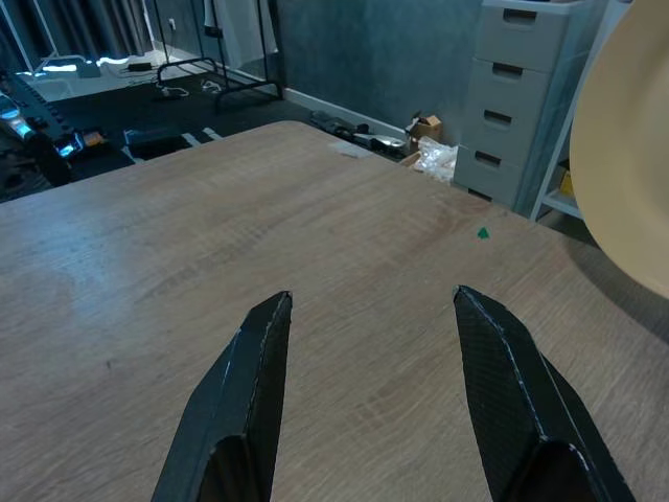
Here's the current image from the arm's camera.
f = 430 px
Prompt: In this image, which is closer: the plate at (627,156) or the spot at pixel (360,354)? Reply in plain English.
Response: Between the plate at (627,156) and the spot at pixel (360,354), the one closer to the camera is the spot at pixel (360,354).

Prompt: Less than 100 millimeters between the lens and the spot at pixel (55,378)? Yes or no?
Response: no

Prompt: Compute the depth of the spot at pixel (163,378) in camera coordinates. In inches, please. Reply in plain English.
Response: From the viewpoint of this photo, the spot at pixel (163,378) is 10.0 inches away.

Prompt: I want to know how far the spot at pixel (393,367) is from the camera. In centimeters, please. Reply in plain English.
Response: From the viewpoint of this photo, the spot at pixel (393,367) is 25.7 centimeters away.

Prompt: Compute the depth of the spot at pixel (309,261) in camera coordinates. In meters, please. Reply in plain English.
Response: The range from the camera to the spot at pixel (309,261) is 0.340 meters.

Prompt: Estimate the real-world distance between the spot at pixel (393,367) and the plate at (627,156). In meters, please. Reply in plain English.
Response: Taking depth into account, the spot at pixel (393,367) and the plate at (627,156) are 0.244 meters apart.

